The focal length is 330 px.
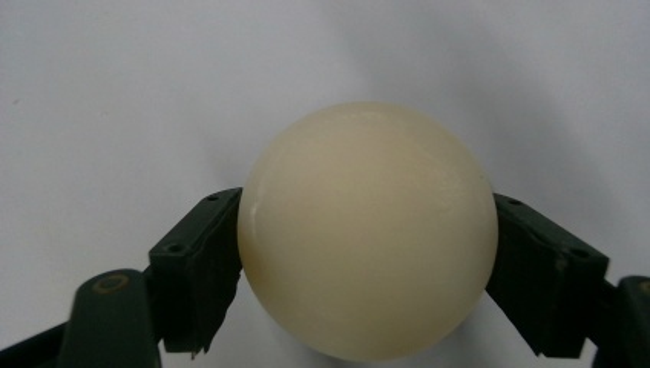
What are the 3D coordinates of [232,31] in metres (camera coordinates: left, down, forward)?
(0.031, -0.052, 0.113)

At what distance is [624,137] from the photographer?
0.350 ft

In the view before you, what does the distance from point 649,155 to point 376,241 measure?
0.100 m

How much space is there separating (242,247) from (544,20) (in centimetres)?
11.8

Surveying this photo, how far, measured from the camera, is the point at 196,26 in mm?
113

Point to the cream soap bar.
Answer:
[368, 230]

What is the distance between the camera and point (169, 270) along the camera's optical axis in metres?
0.064

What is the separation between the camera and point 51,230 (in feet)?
0.381

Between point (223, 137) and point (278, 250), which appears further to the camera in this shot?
point (223, 137)

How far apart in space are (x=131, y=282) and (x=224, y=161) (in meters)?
0.056

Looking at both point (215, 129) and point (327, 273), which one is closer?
point (327, 273)

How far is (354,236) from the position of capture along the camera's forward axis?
7.5 cm

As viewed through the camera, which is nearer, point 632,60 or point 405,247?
point 405,247

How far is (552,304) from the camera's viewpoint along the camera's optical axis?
0.065m

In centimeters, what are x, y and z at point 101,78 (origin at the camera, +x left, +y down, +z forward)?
(7.7, -3.6, 11.5)

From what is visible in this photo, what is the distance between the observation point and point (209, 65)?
0.113 metres

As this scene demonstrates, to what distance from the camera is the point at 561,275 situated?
0.209ft

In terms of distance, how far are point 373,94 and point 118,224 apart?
0.321ft
